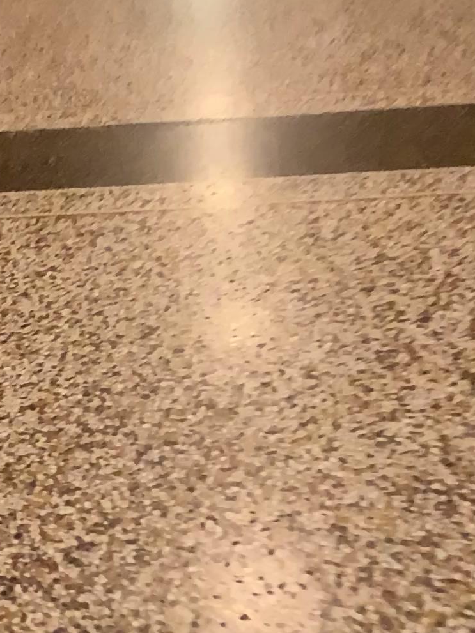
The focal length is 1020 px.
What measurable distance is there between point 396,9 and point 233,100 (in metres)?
1.26

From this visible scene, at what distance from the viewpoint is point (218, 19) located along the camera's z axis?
4.46 m

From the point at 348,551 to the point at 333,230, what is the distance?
1144mm

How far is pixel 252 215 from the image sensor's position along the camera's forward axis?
2809 mm

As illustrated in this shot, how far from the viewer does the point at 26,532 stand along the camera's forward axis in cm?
181

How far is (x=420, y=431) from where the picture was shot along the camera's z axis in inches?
78.8

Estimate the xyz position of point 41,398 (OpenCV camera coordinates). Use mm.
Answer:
(-410, 169, 2137)

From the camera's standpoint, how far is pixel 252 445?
199cm

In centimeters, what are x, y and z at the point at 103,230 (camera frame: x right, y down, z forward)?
(-37, -24, 277)

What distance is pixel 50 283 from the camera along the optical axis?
8.32 feet

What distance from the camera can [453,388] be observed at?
2111mm

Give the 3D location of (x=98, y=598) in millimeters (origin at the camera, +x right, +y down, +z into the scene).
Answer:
(-223, 450, 1678)

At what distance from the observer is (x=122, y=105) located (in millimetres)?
3614

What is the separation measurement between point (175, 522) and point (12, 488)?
0.32m

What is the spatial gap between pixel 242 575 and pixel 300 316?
0.78 m

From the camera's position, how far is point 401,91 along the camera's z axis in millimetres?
3616
